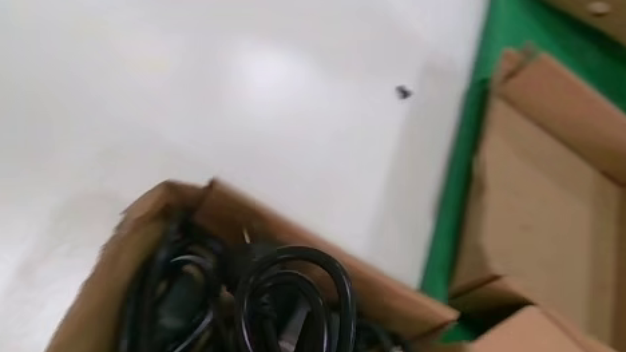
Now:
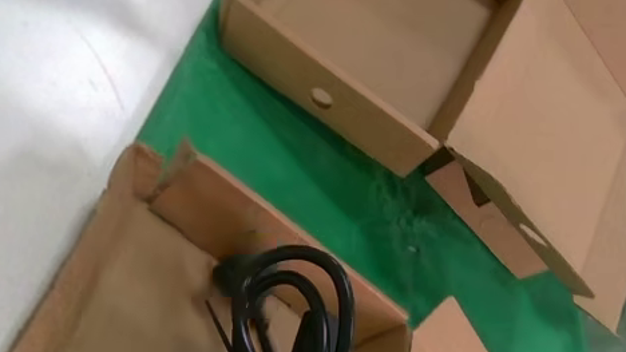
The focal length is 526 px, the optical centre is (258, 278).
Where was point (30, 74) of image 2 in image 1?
[419, 17]
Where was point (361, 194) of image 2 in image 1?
[621, 83]
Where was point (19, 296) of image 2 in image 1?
[443, 140]
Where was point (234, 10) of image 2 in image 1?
out of view
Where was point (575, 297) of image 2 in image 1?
out of view
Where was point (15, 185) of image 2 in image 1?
[428, 81]
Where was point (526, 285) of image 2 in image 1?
out of view
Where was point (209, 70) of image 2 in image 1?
[511, 0]
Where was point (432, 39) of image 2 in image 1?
out of view
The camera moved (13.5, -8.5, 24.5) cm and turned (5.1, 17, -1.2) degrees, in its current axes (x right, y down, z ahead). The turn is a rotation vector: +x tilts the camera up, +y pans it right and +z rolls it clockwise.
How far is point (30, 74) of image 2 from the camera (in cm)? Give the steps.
Match in image 1: (419, 17)
Lens distortion: small
Corrected for the turn = (419, 17) rotated by (-5.1, -17, 1.2) degrees = (260, 85)
Shift in x = 260 - 30 = 230 px
Pixels from centre = 260 - 258 = 2 px
Depth = (focal length * move right - pixels from centre * move ahead) / shift = (526 * 13.5 - 2 * 24.5) / 230 = (7101 - 49) / 230 = 7052 / 230 = 30.7 cm
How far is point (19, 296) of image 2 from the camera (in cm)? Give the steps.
Match in image 1: (443, 140)
Lens distortion: small
Corrected for the turn = (443, 140) rotated by (-5.1, -17, 1.2) degrees = (280, 198)
Shift in x = 280 - 19 = 261 px
Pixels from centre = 280 - 258 = 22 px
Depth = (focal length * move right - pixels from centre * move ahead) / shift = (526 * 13.5 - 22 * 24.5) / 261 = (7101 - 539) / 261 = 6562 / 261 = 25.1 cm
